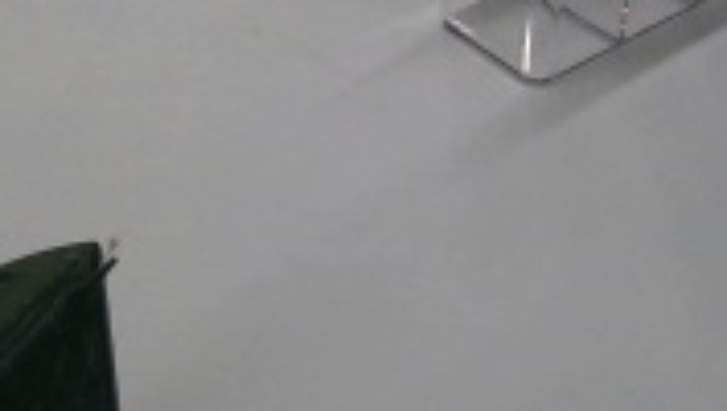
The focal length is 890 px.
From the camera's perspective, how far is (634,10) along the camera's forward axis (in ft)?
1.08

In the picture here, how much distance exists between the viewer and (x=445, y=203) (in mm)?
284

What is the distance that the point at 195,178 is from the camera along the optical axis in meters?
0.30

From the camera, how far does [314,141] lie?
1.019 feet

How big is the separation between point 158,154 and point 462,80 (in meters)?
0.11

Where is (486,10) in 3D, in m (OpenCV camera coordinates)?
(0.045, -0.071, 0.324)

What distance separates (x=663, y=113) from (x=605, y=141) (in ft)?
0.09

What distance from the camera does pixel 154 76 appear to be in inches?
13.60

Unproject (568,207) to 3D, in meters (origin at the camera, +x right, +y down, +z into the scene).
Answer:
(0.065, 0.001, 0.278)

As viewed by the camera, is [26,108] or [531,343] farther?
[26,108]

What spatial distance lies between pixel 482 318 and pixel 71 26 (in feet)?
0.74

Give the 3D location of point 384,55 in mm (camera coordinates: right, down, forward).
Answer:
(8, -57, 344)

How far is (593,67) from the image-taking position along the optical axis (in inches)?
13.00

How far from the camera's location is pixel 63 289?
85 mm

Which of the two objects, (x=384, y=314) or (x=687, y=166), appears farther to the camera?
(x=687, y=166)

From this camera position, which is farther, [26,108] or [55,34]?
[55,34]

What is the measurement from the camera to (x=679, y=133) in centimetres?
29.9

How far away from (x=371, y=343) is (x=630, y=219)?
0.298 ft

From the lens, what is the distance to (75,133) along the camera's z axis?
324 mm

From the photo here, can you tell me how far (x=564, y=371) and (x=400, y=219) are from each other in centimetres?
7.4

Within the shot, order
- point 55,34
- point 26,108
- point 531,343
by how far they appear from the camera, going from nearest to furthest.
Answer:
point 531,343 < point 26,108 < point 55,34

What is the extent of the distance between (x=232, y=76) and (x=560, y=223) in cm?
14.1

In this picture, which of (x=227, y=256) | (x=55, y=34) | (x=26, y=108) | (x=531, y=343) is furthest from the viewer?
(x=55, y=34)
